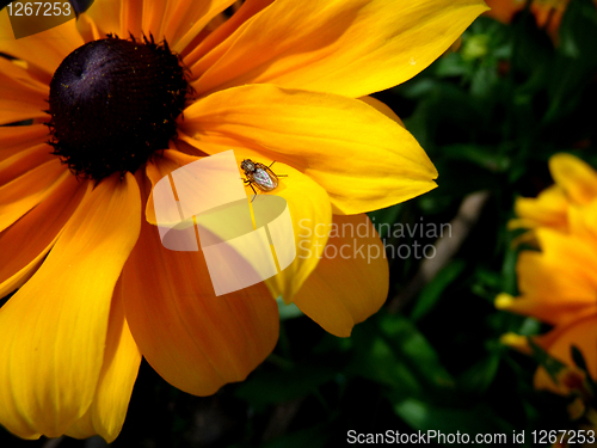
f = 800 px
The width across the pollen disc florets @ (115, 105) works out to 0.020 m.
At full length, the yellow petal @ (317, 142) measures close to 0.035 m.
The estimated depth of the insect @ (259, 176) from the camera is 0.108 m.
